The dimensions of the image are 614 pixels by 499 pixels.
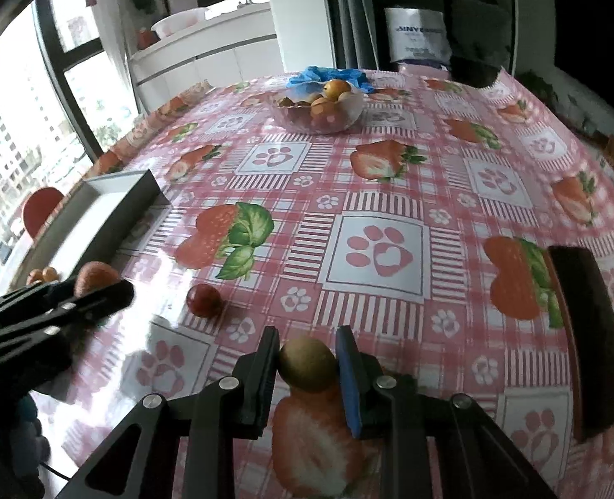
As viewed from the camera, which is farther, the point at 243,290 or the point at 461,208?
the point at 461,208

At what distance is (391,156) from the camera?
0.837ft

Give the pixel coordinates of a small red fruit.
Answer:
(204, 301)

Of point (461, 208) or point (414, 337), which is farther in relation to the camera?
point (461, 208)

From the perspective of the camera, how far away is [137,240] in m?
0.238

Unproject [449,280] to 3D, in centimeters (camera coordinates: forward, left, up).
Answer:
(15.8, -9.8, -2.0)

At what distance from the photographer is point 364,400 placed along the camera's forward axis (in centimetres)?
6.7

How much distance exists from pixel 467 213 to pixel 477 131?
0.206 m

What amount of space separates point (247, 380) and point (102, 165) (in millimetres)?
533

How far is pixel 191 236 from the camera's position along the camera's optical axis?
22.4 cm

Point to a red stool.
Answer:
[40, 210]

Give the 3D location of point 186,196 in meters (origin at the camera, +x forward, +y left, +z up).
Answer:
(0.269, 0.137, 0.063)

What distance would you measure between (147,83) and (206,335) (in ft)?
6.594

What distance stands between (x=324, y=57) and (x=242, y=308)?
134.8cm

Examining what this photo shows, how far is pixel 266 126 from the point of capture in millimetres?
353

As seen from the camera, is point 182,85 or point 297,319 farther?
point 182,85

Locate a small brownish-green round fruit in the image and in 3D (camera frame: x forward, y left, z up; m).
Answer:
(308, 365), at (0.099, -0.001, -0.048)

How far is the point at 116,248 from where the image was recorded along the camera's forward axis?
0.235 m

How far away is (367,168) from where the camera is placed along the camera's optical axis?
0.247 metres

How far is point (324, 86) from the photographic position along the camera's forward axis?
307mm
